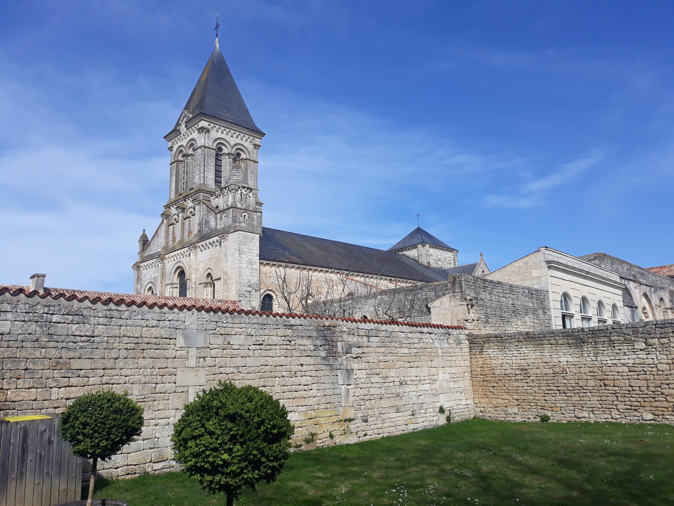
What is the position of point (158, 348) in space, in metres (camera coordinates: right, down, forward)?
(-3.39, 1.80, 9.50)

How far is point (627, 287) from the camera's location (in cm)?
2502

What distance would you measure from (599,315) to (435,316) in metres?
10.1

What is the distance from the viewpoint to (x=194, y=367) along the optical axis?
988 centimetres

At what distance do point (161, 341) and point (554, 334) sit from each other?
10626 millimetres

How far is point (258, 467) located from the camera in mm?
5992

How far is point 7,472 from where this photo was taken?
21.5 ft

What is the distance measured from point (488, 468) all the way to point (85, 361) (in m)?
7.49

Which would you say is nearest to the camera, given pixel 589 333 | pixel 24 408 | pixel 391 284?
pixel 24 408

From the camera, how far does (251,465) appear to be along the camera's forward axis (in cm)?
592

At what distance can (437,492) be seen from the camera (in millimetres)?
7898

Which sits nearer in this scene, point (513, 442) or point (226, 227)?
point (513, 442)

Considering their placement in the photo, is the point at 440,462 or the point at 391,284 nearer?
the point at 440,462

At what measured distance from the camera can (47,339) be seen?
8273 mm

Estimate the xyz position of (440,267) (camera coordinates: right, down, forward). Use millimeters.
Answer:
(10191, 1382, 49062)

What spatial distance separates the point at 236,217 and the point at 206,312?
18.1 meters

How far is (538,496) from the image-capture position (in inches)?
302

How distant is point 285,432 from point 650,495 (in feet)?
18.5

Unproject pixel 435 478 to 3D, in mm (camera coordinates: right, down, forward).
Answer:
(1719, 3927, 8719)

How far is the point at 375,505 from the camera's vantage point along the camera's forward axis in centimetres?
733

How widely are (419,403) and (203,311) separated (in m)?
6.84

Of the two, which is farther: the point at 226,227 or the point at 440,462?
the point at 226,227

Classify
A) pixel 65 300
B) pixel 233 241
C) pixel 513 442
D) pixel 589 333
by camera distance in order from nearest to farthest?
1. pixel 65 300
2. pixel 513 442
3. pixel 589 333
4. pixel 233 241
